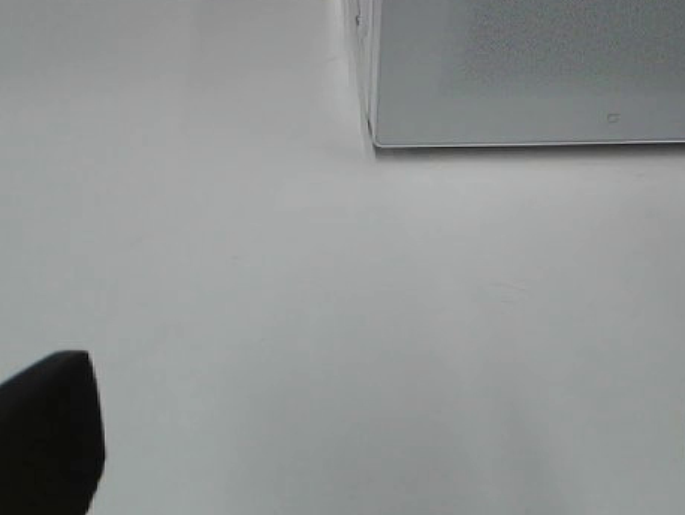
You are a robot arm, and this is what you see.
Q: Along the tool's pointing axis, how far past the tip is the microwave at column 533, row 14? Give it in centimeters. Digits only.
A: 36.9
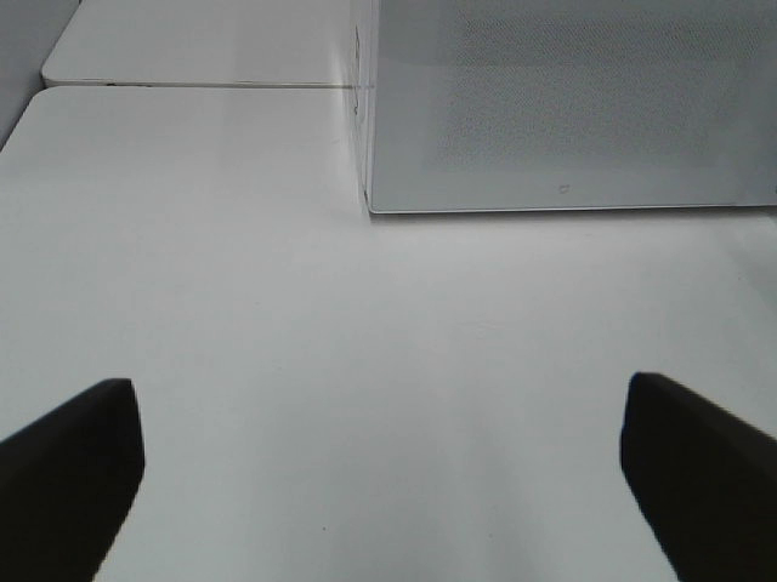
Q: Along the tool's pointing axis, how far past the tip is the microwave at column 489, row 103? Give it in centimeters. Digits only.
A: 36.7
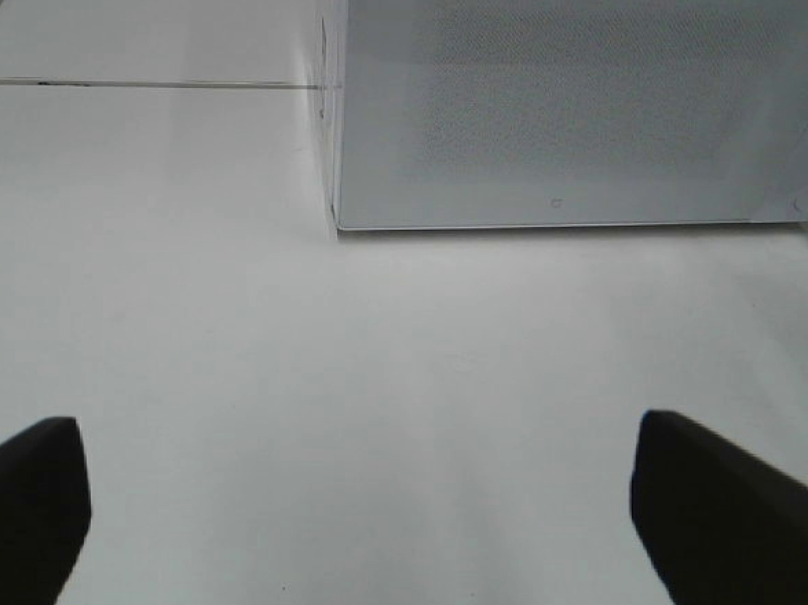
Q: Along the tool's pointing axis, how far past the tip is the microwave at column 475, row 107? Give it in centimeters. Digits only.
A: 36.9
